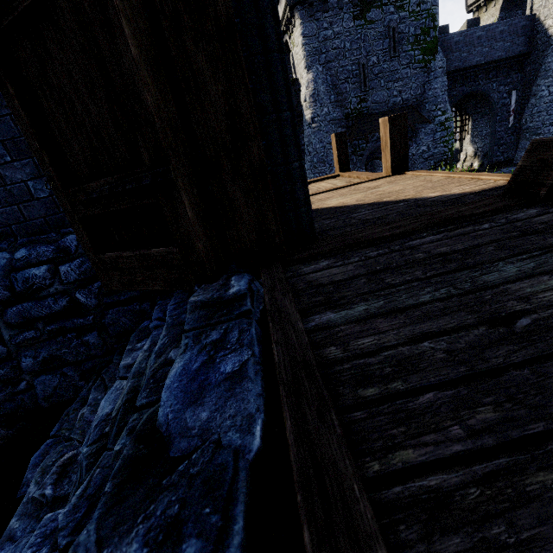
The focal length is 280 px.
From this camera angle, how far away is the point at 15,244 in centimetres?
289

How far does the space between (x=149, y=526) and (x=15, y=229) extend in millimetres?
3522

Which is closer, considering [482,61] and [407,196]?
[407,196]

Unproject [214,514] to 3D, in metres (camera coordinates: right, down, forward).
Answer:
(-0.17, 0.66, 0.77)

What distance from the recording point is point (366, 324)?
4.25 feet

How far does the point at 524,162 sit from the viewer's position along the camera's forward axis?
241 centimetres

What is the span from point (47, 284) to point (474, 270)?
11.6 ft

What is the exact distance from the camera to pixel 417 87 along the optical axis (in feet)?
68.4

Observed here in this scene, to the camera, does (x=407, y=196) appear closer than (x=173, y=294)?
No

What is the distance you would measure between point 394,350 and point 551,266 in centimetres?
102

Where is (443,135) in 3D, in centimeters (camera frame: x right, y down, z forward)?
(1307, -1104, 2161)

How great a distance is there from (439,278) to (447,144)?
85.7ft

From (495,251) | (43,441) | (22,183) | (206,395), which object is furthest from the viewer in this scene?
(22,183)

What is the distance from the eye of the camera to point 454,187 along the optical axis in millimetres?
3289

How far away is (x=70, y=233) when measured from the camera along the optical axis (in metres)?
2.91

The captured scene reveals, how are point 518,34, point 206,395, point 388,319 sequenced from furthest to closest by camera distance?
1. point 518,34
2. point 388,319
3. point 206,395

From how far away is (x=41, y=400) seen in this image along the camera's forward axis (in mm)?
2873

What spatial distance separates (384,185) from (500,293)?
3543 mm

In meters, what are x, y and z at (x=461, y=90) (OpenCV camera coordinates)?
(16.24, -16.32, 24.23)

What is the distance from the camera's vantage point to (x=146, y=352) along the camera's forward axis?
210cm

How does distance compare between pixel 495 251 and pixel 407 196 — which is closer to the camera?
pixel 495 251

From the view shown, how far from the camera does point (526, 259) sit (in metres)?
1.50

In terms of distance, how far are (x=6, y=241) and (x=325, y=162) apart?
21.1 m
